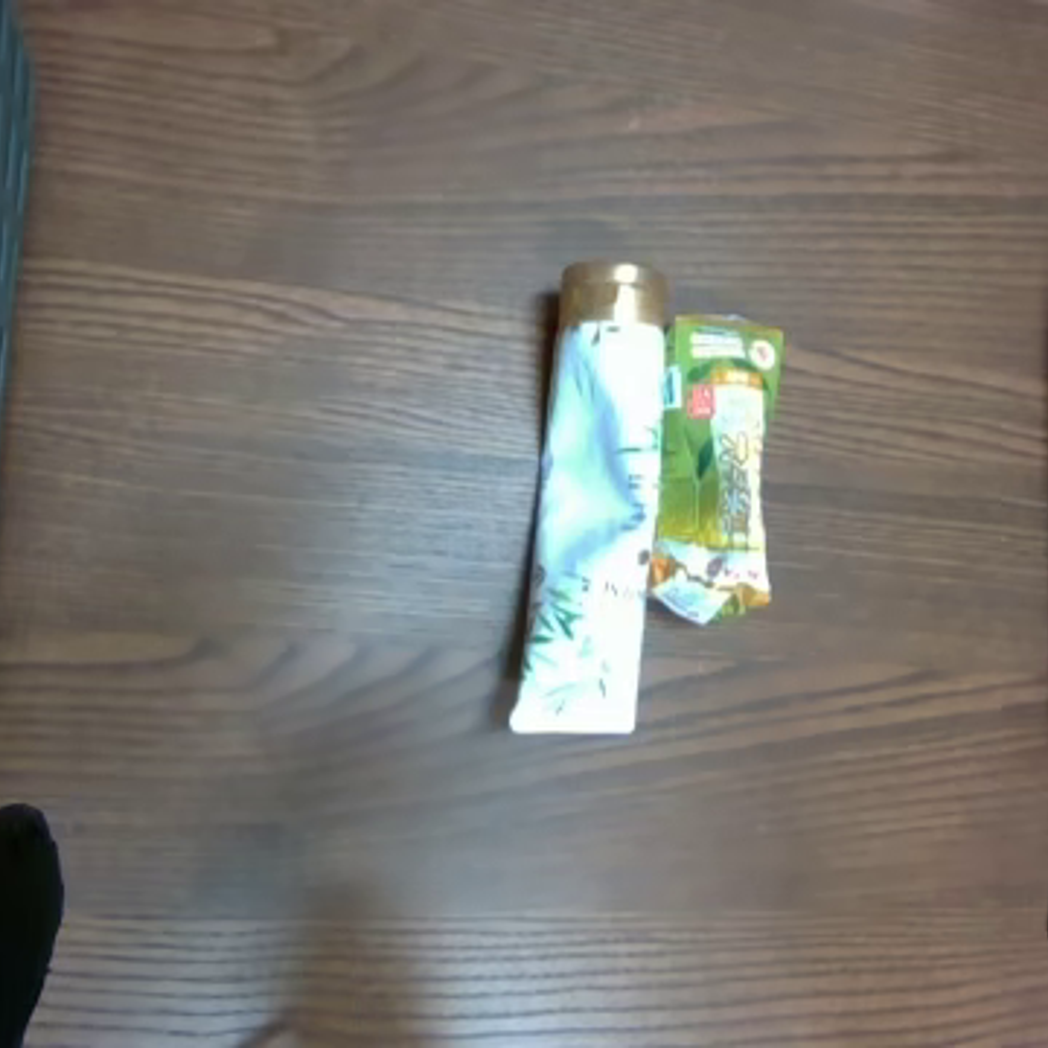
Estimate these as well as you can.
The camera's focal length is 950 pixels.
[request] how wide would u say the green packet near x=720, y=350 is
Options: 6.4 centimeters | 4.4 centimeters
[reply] 4.4 centimeters
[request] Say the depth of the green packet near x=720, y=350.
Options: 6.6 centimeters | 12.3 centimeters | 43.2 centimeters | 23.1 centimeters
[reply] 43.2 centimeters
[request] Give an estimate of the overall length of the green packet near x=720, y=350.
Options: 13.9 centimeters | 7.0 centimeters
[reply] 13.9 centimeters
